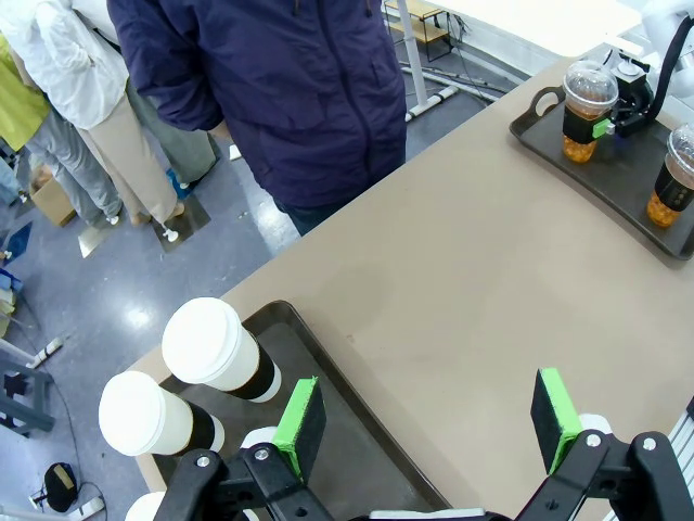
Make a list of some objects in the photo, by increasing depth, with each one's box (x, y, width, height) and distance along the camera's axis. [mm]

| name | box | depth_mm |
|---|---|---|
| white paper cup | [99, 371, 125, 85] | 331 |
| white paper cup | [162, 297, 120, 106] | 377 |
| clear plastic cup | [646, 124, 48, 104] | 420 |
| dark gray serving tray | [162, 301, 288, 218] | 426 |
| clear plastic cup | [563, 61, 55, 102] | 461 |
| dark gray serving tray | [510, 87, 184, 173] | 553 |
| cardboard box | [30, 177, 46, 50] | 2065 |

